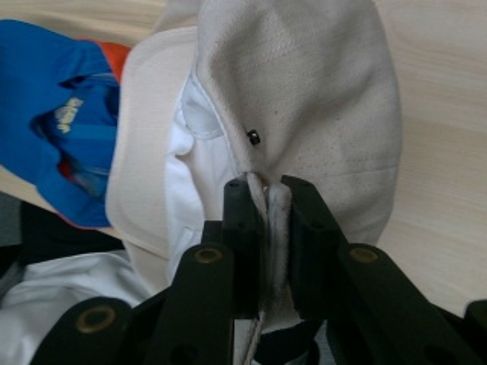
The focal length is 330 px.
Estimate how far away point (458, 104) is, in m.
0.239
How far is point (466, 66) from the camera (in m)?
0.234
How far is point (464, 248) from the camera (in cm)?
25.2
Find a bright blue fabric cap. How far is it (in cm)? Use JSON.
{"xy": [52, 125], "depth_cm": 34.4}
